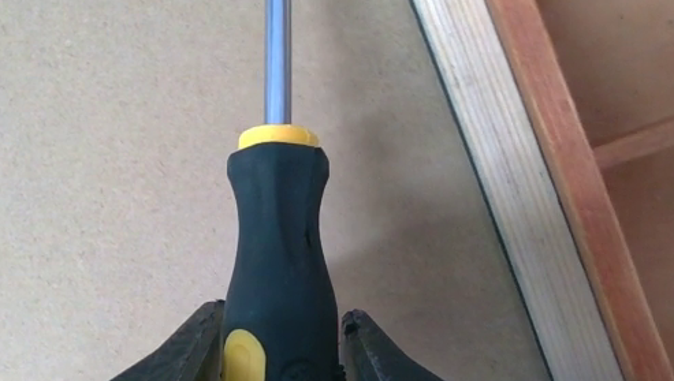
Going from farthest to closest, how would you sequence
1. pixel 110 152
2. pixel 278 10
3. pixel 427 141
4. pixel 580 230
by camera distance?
pixel 110 152
pixel 427 141
pixel 278 10
pixel 580 230

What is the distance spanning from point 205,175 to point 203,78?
27 millimetres

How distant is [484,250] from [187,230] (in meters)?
0.084

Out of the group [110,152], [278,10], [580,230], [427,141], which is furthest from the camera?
[110,152]

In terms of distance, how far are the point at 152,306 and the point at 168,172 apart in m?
0.042

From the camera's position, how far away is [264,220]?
0.370 feet

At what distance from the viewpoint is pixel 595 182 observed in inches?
4.18

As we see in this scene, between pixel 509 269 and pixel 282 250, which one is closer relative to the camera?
pixel 282 250

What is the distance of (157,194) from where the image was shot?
174mm

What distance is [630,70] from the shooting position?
0.144m

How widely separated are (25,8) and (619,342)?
0.186m

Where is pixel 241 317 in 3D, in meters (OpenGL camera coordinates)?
(-0.018, -0.023, -0.106)

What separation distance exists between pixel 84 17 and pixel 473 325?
143 mm

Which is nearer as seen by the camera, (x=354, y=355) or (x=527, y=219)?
(x=354, y=355)

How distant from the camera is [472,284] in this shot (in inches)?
5.94

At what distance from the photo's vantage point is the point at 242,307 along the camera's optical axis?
0.106m

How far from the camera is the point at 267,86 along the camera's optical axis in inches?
5.05

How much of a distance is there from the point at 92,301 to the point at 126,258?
0.066 ft

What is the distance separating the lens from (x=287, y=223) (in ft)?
0.370

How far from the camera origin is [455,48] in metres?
0.140

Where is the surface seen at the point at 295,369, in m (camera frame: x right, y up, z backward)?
(-0.007, -0.031, -0.100)

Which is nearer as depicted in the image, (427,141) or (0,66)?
(427,141)

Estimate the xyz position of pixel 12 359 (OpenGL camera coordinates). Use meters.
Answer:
(-0.113, -0.059, -0.194)
